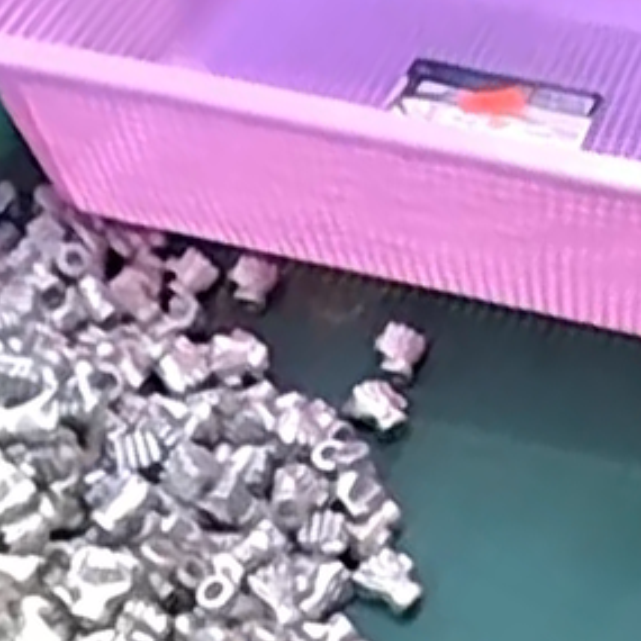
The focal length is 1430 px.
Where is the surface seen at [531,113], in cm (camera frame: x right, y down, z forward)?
(7.0, -6.8, 47.3)

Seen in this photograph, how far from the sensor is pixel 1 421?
1.160 feet

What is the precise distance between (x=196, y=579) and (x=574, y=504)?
105mm

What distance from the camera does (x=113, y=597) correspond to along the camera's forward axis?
32.9 cm

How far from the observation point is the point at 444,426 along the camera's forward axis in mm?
404

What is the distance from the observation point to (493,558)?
0.37 m

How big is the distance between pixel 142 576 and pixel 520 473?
11.1 cm

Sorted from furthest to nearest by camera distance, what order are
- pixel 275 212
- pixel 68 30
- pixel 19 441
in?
pixel 68 30 > pixel 275 212 > pixel 19 441

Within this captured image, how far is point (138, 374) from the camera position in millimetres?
402

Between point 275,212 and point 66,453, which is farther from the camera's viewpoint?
point 275,212

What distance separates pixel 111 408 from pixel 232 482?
0.04m

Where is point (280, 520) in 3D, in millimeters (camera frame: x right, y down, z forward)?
(-10, 52, 370)

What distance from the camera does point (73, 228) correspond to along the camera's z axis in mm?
455

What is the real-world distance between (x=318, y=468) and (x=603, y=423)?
84mm

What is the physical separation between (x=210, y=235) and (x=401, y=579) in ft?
0.42

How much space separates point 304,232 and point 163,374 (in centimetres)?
5.9

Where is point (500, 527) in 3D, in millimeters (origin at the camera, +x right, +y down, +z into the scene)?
(48, 55, 375)

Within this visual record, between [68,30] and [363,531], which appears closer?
[363,531]

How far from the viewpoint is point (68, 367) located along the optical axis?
0.37 m

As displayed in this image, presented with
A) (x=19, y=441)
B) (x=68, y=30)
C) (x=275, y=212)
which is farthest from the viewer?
(x=68, y=30)

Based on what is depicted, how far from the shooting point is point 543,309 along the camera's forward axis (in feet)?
1.32

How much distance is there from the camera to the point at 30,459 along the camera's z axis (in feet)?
1.16
